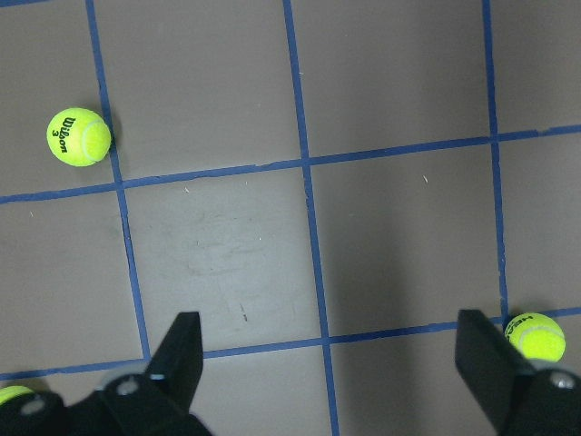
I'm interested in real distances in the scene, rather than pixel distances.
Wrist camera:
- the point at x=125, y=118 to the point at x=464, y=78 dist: 42.3cm
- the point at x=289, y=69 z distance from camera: 52.2cm
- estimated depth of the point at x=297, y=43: 51.9cm
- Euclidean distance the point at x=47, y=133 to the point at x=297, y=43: 30.8cm
